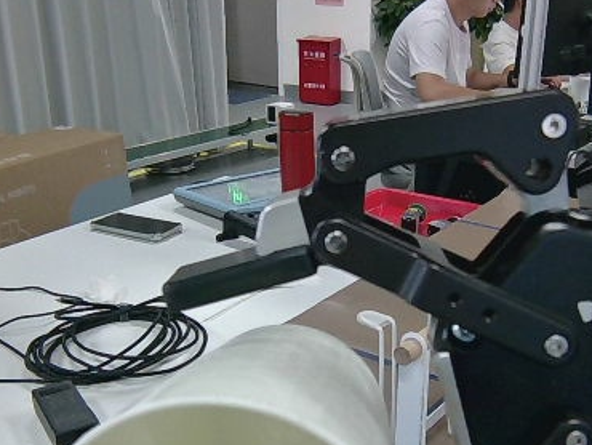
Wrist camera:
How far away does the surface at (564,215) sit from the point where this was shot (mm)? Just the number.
173
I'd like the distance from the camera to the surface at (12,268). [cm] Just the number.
127.0
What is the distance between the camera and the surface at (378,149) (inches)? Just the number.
6.7
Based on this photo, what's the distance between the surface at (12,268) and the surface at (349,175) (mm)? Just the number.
1202
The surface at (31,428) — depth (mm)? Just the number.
831
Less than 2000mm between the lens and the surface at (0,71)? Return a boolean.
false
